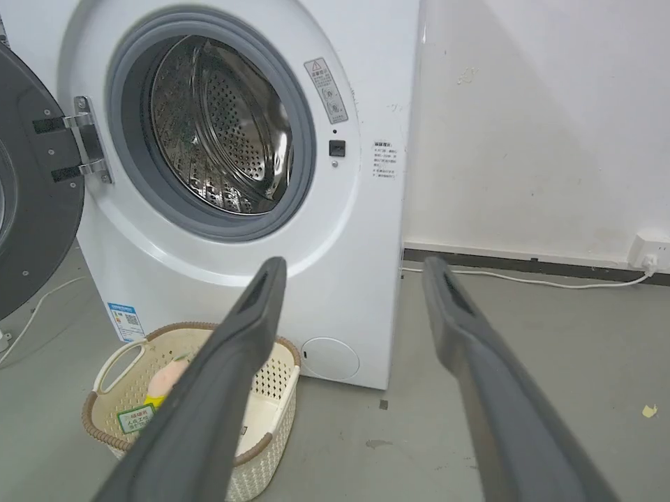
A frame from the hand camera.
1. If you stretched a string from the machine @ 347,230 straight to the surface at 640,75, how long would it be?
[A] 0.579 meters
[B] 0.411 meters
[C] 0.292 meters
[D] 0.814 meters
[D] 0.814 meters
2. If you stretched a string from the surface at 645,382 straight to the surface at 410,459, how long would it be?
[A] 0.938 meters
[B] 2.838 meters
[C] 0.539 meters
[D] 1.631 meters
[C] 0.539 meters
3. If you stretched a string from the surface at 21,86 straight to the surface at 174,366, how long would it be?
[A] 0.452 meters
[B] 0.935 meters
[A] 0.452 meters
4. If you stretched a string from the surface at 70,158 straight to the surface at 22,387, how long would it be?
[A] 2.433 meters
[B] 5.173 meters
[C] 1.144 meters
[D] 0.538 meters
[D] 0.538 meters
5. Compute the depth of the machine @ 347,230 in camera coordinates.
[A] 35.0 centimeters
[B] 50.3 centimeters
[B] 50.3 centimeters
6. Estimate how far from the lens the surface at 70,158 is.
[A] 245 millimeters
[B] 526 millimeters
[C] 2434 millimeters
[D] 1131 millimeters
[B] 526 millimeters
